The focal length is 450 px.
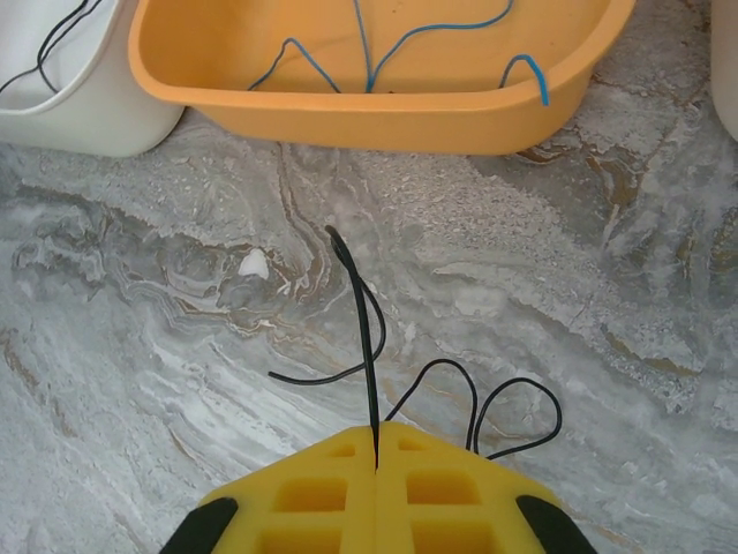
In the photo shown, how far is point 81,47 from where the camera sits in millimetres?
373

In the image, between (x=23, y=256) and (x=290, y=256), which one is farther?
(x=23, y=256)

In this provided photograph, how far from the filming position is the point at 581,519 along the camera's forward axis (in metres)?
0.184

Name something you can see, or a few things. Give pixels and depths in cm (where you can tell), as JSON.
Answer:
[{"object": "bench", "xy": [140, 347], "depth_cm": 28.4}, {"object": "dark cable", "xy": [360, 300]}, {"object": "orange tray", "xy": [381, 115], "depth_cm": 18.3}, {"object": "black cable", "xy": [367, 332]}]

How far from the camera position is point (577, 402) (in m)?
0.194

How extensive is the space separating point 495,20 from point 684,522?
250mm

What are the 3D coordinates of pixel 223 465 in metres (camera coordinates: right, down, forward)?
(-0.081, 0.103, 0.245)

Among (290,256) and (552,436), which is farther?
(290,256)

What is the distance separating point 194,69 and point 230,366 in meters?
0.180

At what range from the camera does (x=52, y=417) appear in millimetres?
296

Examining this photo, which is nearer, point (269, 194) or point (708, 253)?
point (708, 253)

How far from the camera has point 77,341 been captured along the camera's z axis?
304 mm

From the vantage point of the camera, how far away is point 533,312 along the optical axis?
0.685ft

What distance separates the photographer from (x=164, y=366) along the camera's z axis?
27.4cm

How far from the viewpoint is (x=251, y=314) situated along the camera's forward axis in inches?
10.28

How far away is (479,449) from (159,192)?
0.261 metres

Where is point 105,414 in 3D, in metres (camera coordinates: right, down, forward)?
(-0.167, 0.087, 0.281)
